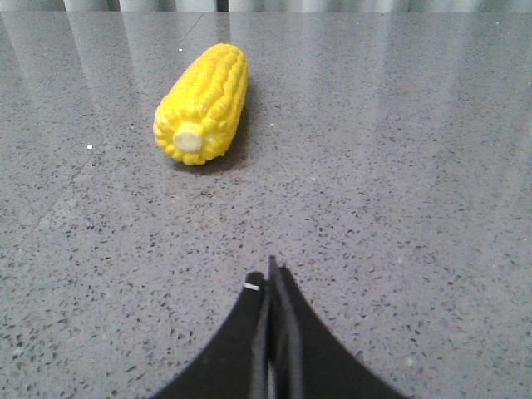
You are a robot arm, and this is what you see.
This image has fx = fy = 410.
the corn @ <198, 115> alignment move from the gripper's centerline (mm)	left 42, up 28
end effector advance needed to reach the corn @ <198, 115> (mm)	140
